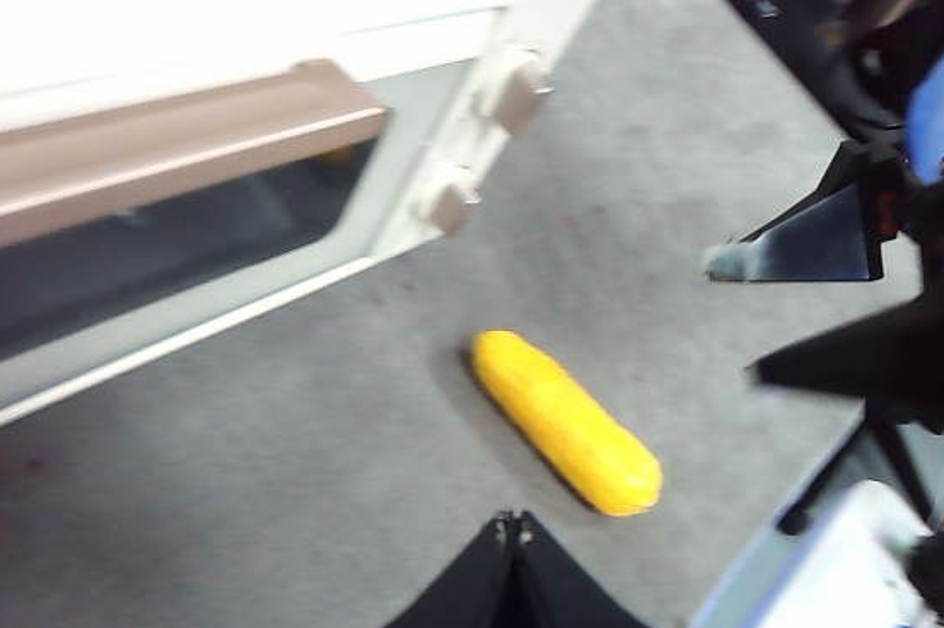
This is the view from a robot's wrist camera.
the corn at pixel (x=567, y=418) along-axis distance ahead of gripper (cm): 29
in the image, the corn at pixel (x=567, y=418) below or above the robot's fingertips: above
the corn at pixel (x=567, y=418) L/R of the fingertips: right
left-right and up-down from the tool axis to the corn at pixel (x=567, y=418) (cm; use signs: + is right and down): (3, 10)
